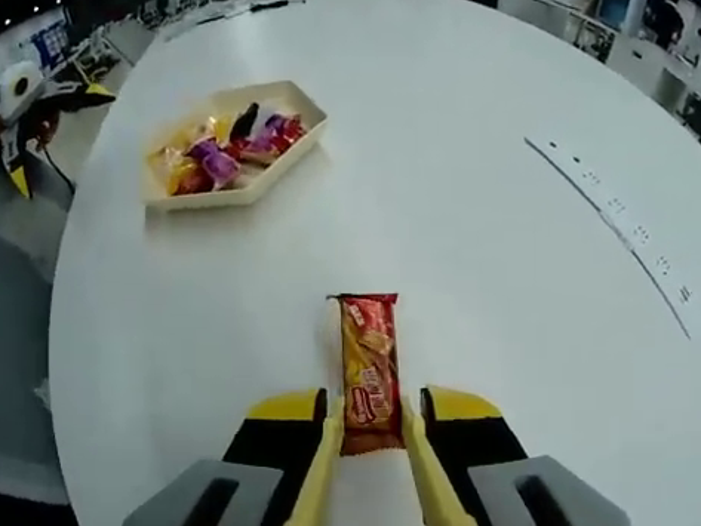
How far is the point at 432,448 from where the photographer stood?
0.072 metres

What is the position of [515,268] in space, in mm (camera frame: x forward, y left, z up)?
(217, -125, -5)

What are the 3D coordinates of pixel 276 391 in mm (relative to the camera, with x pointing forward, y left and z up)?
(184, 48, -82)

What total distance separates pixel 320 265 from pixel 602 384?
9.09 inches

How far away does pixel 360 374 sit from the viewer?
0.447 feet

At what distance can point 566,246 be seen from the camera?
222 millimetres

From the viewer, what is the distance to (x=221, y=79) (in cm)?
44.6

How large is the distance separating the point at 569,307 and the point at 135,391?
338 millimetres

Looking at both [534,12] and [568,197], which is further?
[534,12]

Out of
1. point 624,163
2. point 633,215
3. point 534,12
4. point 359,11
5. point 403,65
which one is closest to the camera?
point 633,215

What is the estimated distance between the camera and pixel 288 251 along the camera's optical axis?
241 mm

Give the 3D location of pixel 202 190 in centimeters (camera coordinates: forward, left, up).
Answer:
(26.8, 14.1, 6.7)

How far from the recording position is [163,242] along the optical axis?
0.845 feet

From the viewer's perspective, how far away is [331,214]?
25.7 cm

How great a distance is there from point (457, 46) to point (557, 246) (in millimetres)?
478

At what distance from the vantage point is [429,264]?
22.5 cm

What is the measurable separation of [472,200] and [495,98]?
0.218m

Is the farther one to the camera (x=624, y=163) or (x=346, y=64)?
(x=346, y=64)

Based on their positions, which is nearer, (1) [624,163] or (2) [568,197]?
(2) [568,197]

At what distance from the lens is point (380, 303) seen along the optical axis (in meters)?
0.158

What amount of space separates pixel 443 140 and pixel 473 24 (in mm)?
598

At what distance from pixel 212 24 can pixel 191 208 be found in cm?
98.9

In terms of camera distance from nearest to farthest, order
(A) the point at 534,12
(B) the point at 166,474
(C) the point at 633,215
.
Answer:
1. (B) the point at 166,474
2. (C) the point at 633,215
3. (A) the point at 534,12
